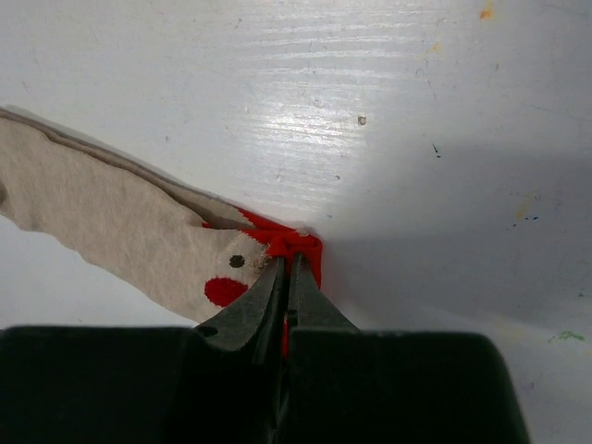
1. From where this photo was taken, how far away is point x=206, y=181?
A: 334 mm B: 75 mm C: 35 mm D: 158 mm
D
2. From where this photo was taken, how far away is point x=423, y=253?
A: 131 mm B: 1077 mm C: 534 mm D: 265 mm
A
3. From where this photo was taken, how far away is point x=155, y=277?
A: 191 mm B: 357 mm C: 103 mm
A
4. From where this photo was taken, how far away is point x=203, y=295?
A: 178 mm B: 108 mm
A
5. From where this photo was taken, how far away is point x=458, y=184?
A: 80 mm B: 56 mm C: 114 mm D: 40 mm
C
